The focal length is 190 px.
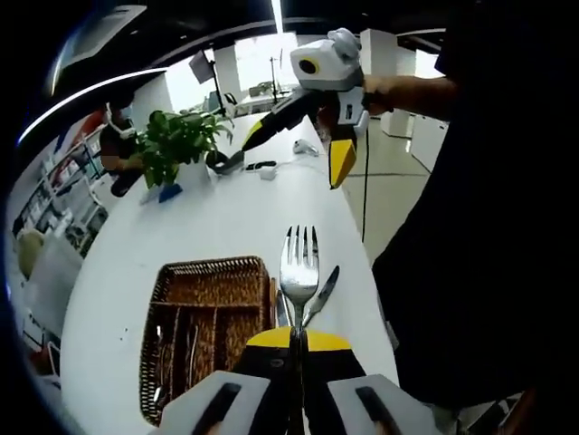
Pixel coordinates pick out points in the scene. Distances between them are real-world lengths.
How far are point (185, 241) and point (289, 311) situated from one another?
1.161 ft

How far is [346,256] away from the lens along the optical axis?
39.7 centimetres

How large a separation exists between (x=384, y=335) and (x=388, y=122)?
338.7 cm

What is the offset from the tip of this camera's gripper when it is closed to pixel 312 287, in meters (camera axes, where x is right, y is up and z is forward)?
(0.011, 0.014, 0.008)

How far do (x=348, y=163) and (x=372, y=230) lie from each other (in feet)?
4.453

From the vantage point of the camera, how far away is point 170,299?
0.340m

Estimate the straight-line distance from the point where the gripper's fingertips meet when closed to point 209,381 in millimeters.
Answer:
81

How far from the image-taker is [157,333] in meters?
0.276

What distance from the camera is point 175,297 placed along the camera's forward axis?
0.344 meters

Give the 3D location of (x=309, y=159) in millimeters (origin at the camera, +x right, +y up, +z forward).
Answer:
(35, 295, 700)

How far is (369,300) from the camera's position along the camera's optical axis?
326mm

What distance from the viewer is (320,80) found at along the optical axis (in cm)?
16.0

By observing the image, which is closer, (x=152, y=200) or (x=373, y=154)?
(x=152, y=200)

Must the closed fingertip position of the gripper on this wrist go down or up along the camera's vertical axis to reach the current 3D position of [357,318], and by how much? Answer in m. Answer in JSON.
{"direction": "down", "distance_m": 0.094}

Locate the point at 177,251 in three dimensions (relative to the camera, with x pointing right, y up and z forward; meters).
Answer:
(-0.335, -0.041, 0.443)

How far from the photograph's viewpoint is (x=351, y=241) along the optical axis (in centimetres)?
42.3

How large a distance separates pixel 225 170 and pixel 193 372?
662 mm

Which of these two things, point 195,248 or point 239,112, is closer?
point 195,248

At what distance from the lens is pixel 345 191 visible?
175.6 cm

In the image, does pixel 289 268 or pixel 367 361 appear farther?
pixel 367 361

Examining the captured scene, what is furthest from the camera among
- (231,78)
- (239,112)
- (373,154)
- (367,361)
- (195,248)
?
(231,78)

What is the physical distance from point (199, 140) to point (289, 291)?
0.557m

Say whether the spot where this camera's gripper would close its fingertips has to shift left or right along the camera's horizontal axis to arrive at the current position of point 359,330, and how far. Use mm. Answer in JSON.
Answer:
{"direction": "right", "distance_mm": 104}

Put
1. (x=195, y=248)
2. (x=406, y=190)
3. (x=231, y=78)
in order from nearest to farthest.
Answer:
1. (x=195, y=248)
2. (x=406, y=190)
3. (x=231, y=78)

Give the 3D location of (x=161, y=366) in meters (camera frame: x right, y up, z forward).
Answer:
(-0.274, -0.256, 0.234)

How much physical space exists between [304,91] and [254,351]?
27.6 cm

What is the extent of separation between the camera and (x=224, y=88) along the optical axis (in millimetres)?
3602
